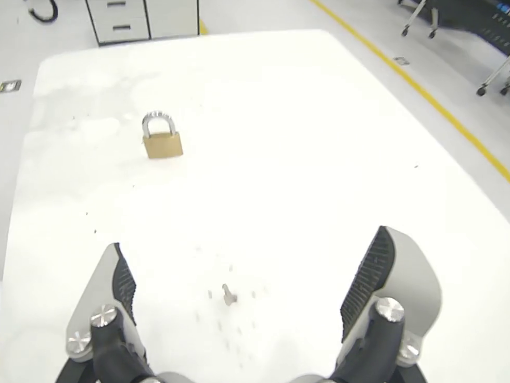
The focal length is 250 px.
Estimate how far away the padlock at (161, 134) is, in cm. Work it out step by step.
Actual size: about 4.2 cm
Edges: (143, 138), (176, 131)
Size in pixels = sqrt((176 - 143)^2 + (138 - 131)^2) = 34 px
Depth = focal length * actual size / size in pixels = 250 * 4.2 / 34 = 30.9 cm
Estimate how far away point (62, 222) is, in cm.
28.0
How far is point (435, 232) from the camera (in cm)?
28.1
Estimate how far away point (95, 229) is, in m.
0.276
